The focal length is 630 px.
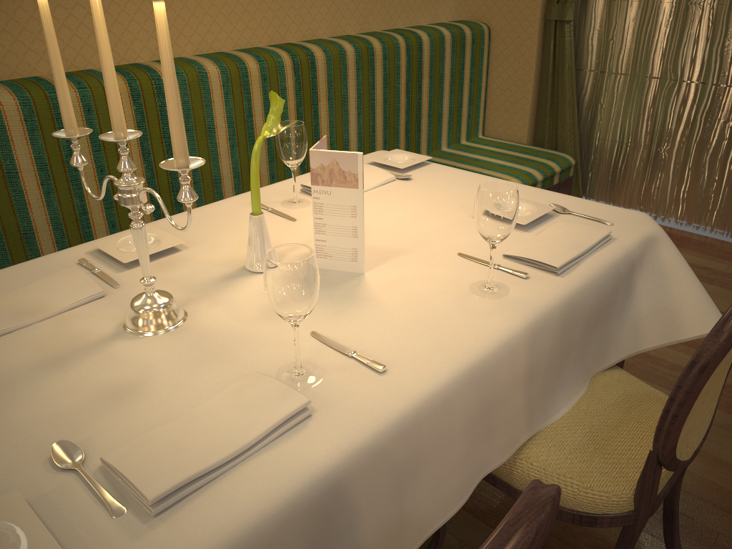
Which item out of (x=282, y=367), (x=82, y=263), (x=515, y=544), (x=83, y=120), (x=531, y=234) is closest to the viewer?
(x=515, y=544)

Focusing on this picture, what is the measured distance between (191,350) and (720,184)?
10.4ft

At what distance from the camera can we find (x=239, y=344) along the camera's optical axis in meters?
1.16

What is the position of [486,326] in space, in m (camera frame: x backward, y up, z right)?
(-1.20, -0.10, 0.23)

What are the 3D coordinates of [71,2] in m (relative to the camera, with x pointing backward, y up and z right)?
(-2.18, 0.94, -1.02)

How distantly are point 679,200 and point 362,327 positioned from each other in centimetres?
294

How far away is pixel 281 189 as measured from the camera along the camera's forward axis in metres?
1.91

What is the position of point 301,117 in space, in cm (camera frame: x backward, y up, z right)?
(-286, 71, -29)

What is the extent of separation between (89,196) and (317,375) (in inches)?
61.1

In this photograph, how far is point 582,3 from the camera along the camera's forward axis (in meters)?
3.52

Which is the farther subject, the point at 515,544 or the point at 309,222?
the point at 309,222

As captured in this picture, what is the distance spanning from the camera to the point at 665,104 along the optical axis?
3396mm

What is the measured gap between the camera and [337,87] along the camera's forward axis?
2963mm

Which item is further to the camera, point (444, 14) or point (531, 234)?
point (444, 14)

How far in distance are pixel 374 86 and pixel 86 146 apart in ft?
4.84

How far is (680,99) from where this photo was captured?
3333 mm

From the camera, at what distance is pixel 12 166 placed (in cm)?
203

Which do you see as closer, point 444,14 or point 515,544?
point 515,544

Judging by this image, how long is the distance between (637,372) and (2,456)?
6.84 ft

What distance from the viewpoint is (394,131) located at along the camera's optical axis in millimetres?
3361

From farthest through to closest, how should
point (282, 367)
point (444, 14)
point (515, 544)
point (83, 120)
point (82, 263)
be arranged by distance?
1. point (444, 14)
2. point (83, 120)
3. point (82, 263)
4. point (282, 367)
5. point (515, 544)

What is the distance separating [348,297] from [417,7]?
2.66 m

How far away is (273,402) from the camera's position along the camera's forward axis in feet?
3.15
